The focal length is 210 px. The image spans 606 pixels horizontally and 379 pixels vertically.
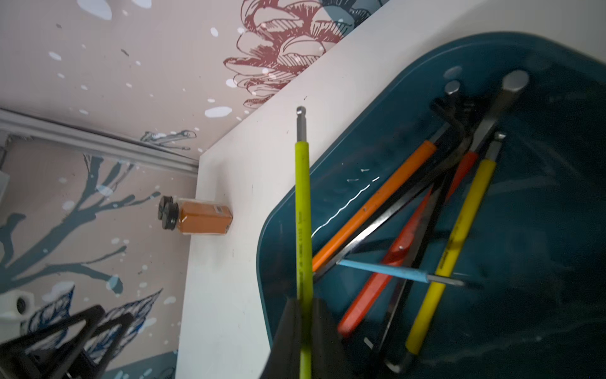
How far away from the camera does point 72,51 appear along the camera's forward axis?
31.3 centimetres

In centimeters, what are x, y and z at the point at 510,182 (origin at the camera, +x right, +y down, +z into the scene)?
(13.3, -0.3, 13.7)

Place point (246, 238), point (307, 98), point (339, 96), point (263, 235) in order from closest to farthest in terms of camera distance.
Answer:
1. point (263, 235)
2. point (339, 96)
3. point (307, 98)
4. point (246, 238)

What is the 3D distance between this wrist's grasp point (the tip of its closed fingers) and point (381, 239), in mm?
119

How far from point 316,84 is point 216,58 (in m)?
0.168

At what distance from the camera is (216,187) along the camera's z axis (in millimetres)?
476

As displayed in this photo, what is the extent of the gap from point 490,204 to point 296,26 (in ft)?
0.955

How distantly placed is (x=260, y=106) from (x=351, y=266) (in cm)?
34.2

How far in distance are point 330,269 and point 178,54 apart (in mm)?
361

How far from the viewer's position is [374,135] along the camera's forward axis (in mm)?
171

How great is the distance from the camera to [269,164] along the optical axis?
0.345 m

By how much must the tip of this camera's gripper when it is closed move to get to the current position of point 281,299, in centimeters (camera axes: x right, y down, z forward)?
(-2.2, 5.0, 11.1)

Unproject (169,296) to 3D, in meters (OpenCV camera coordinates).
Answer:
(-0.348, 0.263, 0.550)

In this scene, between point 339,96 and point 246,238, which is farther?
point 246,238

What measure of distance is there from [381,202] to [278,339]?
144mm

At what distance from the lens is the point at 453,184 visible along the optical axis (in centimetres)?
15.0

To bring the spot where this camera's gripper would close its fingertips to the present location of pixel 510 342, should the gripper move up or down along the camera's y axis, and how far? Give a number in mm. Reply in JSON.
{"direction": "down", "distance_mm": 35}

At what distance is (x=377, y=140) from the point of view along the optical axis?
6.91 inches

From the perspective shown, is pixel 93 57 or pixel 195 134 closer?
pixel 93 57

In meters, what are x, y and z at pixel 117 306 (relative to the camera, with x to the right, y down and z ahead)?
(-0.422, 0.252, 0.481)

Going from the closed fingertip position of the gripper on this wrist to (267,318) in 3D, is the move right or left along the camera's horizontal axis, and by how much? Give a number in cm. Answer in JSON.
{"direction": "left", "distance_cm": 3.3}

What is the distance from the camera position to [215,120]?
0.469m

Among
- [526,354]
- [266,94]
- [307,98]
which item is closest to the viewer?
[526,354]

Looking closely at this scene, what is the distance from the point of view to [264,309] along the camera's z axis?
0.195 meters

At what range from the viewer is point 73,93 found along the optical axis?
38.8 cm

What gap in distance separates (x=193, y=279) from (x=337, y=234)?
16.52 inches

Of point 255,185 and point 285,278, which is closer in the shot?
point 285,278
